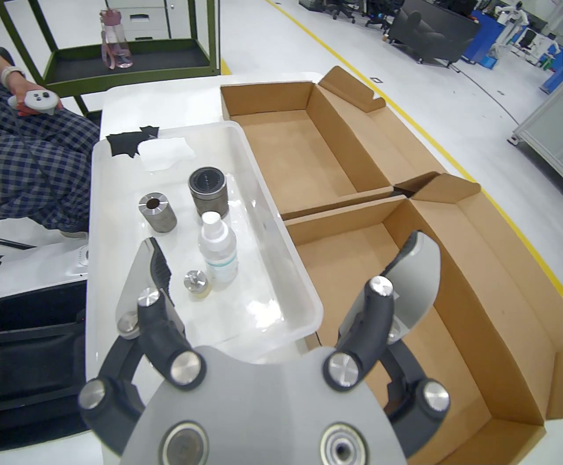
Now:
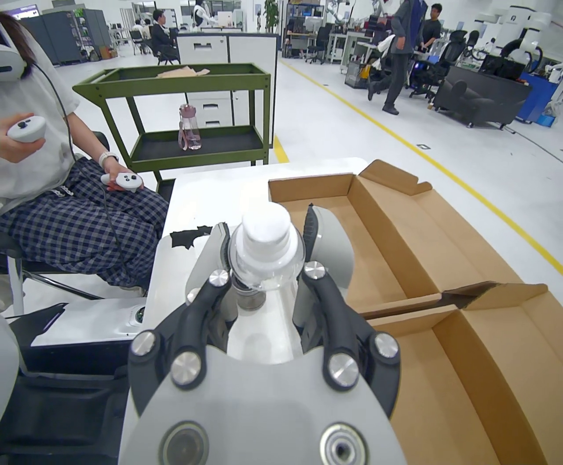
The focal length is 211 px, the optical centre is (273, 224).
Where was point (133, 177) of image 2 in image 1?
[46, 94]
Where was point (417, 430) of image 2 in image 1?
hidden
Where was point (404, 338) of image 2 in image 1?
[358, 231]
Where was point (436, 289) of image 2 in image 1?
[388, 183]
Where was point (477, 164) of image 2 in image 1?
[423, 100]
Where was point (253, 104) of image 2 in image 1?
[193, 11]
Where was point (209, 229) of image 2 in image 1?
[155, 130]
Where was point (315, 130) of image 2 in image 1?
[267, 55]
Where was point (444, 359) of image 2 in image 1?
[393, 245]
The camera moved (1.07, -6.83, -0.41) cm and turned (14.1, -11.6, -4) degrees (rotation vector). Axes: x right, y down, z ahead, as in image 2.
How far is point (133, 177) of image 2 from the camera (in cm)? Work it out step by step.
In image 1: (46, 94)
Lens distortion: too large to triangulate
Depth by eye ≈ 65.8 cm
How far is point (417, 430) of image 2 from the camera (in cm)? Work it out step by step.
In image 1: hidden, so can't triangulate
Depth by eye ≈ 23.4 cm
